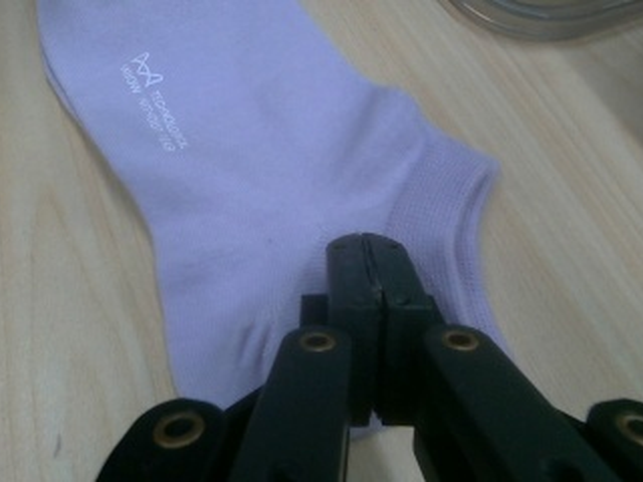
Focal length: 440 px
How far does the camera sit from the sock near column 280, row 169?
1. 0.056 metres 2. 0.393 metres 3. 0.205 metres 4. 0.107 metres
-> 4
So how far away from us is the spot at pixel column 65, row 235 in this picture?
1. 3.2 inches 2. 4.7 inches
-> 2
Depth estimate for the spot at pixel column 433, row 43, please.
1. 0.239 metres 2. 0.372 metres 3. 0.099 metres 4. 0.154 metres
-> 4
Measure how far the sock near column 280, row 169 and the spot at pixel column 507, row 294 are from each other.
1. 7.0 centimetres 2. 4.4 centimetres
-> 1
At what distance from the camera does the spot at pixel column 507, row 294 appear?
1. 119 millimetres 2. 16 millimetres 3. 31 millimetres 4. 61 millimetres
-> 1
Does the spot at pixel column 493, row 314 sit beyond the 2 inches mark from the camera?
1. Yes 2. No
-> 1
